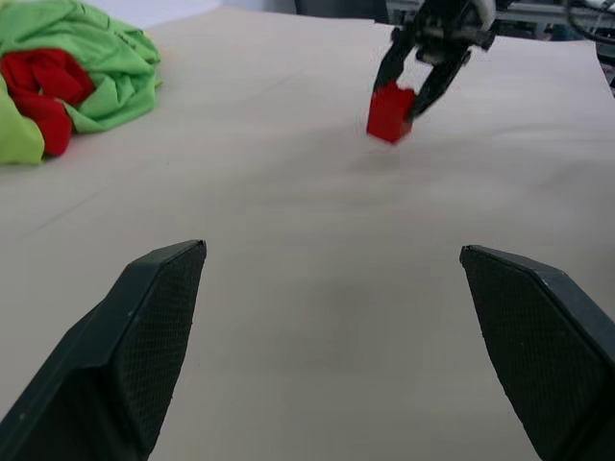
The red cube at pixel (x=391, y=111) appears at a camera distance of 33 centimetres.
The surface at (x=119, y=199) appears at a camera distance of 29 centimetres.
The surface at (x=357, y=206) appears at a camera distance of 28 centimetres.
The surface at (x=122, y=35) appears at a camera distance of 40 centimetres.
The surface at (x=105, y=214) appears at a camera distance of 27 centimetres.
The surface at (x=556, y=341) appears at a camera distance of 6 centimetres.
